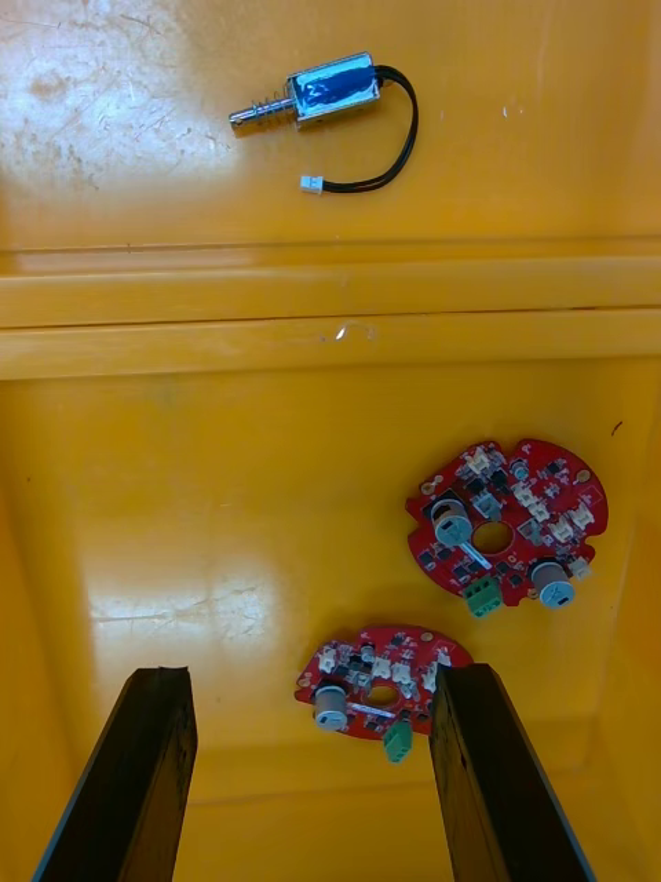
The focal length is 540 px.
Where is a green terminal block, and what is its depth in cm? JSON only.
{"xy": [485, 596], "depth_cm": 26.3}
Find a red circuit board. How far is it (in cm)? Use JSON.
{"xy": [412, 663], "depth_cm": 27.0}
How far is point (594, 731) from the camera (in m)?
0.314
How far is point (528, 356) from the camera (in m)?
0.170
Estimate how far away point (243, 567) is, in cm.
26.2
